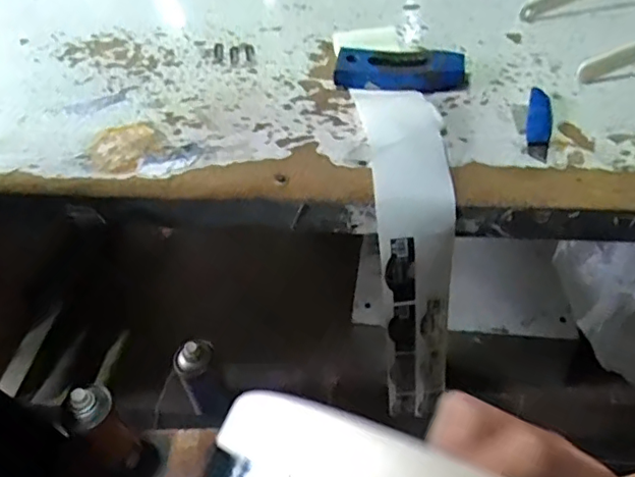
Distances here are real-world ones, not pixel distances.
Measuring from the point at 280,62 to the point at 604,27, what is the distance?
423 millimetres

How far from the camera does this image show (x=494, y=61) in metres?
0.655

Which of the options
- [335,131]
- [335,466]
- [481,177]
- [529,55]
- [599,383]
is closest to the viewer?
[335,466]

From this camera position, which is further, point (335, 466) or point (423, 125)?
point (423, 125)

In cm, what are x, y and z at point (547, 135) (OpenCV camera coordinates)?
(21.4, -9.6, 54.3)

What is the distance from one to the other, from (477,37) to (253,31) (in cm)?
27.5

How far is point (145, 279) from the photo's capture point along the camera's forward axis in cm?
120.2

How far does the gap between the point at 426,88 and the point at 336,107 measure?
98 millimetres

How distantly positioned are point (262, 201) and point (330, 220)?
0.212 feet

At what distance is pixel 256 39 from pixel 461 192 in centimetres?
36.4

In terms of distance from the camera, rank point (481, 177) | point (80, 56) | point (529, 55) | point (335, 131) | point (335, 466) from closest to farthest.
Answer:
point (335, 466)
point (481, 177)
point (335, 131)
point (529, 55)
point (80, 56)

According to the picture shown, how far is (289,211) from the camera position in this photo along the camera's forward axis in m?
0.546

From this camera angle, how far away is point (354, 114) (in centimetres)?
60.2

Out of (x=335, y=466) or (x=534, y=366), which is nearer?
(x=335, y=466)

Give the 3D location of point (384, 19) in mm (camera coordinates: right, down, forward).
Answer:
(85, -277, 757)

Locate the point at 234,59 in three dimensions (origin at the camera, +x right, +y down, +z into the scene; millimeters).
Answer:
(-97, -209, 705)

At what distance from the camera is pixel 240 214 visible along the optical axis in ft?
1.849

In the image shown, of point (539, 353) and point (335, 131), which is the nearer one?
point (335, 131)

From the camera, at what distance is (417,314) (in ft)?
1.980

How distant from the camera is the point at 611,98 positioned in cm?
60.5

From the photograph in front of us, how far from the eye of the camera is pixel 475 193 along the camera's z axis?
1.690 ft

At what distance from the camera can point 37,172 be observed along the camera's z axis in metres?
0.574

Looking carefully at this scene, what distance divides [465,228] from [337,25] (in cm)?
34.8
